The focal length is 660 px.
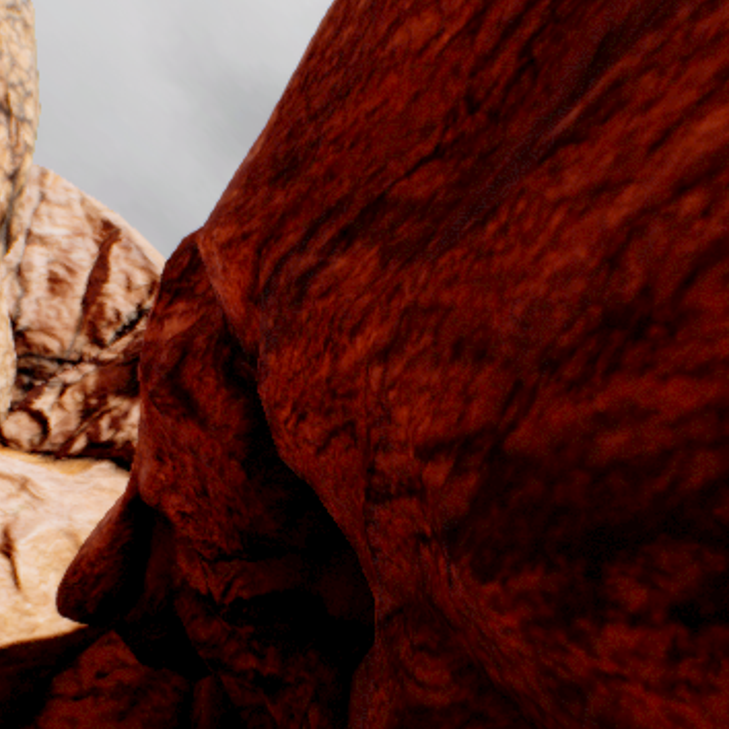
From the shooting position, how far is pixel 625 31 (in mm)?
2392

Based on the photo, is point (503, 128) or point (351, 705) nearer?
point (503, 128)

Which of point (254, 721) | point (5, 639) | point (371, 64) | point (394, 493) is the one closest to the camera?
point (394, 493)

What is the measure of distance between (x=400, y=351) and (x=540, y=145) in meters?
0.84

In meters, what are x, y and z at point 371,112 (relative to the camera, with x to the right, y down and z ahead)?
(0.02, -1.21, 3.48)

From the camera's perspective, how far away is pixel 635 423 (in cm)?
159

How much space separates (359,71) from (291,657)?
18.7ft

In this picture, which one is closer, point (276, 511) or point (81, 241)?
point (276, 511)

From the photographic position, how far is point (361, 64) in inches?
143

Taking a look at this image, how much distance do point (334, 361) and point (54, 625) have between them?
62.6 ft

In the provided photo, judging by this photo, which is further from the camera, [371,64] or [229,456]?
[229,456]

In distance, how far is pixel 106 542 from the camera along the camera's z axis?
10549mm

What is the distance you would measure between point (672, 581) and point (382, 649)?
201 centimetres

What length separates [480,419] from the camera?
2.08 m

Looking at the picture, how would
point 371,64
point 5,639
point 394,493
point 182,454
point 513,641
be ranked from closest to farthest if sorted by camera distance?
point 513,641 → point 394,493 → point 371,64 → point 182,454 → point 5,639

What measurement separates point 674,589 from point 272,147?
10.9 ft

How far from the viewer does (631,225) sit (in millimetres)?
1780

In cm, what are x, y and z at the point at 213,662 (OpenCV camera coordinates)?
(-202, 398, 820)

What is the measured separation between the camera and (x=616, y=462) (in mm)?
1601

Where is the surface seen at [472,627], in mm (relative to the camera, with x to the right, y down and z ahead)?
(352, 866, 2073)

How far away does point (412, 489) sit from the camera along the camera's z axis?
256 centimetres

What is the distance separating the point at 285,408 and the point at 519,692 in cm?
185

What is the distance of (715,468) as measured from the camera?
1.43 m
